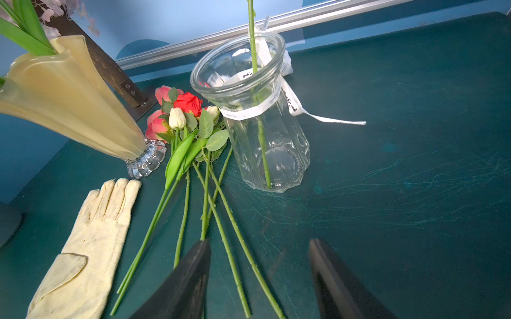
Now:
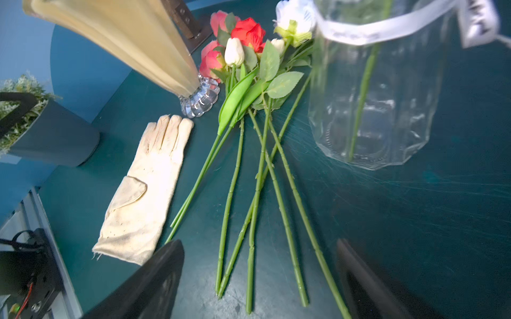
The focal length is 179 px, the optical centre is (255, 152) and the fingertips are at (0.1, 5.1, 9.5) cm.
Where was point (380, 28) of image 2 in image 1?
[244, 113]
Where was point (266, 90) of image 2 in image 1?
[205, 145]
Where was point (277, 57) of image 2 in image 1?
[211, 120]
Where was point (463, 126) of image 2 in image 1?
[330, 153]
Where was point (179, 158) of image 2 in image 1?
[126, 220]
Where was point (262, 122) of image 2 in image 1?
[204, 171]
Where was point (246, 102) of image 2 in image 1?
[190, 156]
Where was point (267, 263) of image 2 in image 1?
[215, 293]
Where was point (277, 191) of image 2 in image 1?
[219, 226]
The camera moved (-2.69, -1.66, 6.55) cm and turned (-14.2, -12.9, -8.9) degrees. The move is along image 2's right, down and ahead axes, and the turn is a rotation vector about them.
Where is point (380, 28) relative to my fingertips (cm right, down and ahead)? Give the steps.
In image 1: (244, 113)
Lens distortion: small
With the camera's turn undone = (244, 113) rotated by (14.2, 12.9, 8.9) degrees = (296, 64)
Parallax in x = 296 - 380 = -84 px
Pixels from centre = 296 - 255 = 41 px
Depth = (focal length * move right - pixels from centre * move ahead) / parallax = (179 * (-2.69) - 41 * 6.55) / (-84) = (-481.51 - 268.55) / (-84) = -750.06 / (-84) = 8.9 cm
Right of the camera ~ 6.3 cm
Down from the camera ~ -5.8 cm
From the fingertips = (right, down, depth) - fingertips = (6.3, -5.8, 8.9) - (0.1, 5.1, 9.5) = (6.2, -10.9, -0.6) cm
Is that point where the fingertips would close? no
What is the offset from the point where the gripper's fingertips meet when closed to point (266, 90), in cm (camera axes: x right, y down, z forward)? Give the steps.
In image 1: (205, 145)
Lens distortion: small
With the camera's turn undone = (205, 145) rotated by (14.2, 12.9, 8.9) degrees = (250, 96)
Parallax in x = 250 - 266 = -16 px
Pixels from centre = 250 - 255 = -5 px
Depth = (focal length * move right - pixels from centre * move ahead) / parallax = (179 * (-2.69) - (-5) * 6.55) / (-16) = (-481.51 - (-32.75)) / (-16) = -448.76 / (-16) = 28.0 cm
Right of the camera ~ 1.8 cm
Down from the camera ~ -9.0 cm
From the fingertips = (right, down, depth) - fingertips = (1.8, -9.0, 28.0) - (0.1, 5.1, 9.5) = (1.7, -14.1, 18.5) cm
Is that point where the fingertips would close? no
